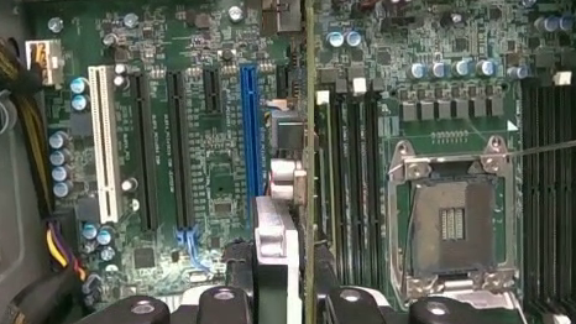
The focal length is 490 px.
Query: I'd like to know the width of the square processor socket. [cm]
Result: 4.8
